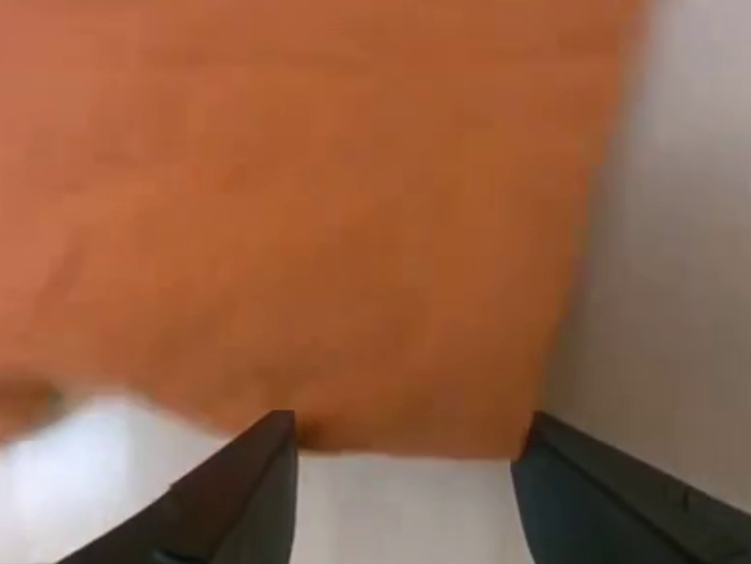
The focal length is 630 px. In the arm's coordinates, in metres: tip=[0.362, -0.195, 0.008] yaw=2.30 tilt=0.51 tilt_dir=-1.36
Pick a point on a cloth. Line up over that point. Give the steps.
Cloth: at (207, 193)
Going straight down, the gripper lands at: (423, 422)
Offset right in the image ≈ -0.048 m
Offset up in the image ≈ 0.044 m
Image right, in the arm's axes = (cos(yaw), sin(yaw)) = (cos(2.30), sin(2.30)) = (-0.666, 0.746)
Image up, in the arm's axes = (-sin(yaw), cos(yaw)) = (-0.746, -0.666)
Move = offset right * image right + offset up * image up = -0.048 * (-0.666, 0.746) + 0.044 * (-0.746, -0.666) = (-0.001, -0.065) m
Goal = tip + move = (0.362, -0.195) + (-0.001, -0.065) = (0.361, -0.260) m
Length of the move = sqrt((-0.001)^2 + (-0.065)^2) = 0.065 m
Lined up before moving (within 0.02 m)? 0.065 >= 0.02, so no
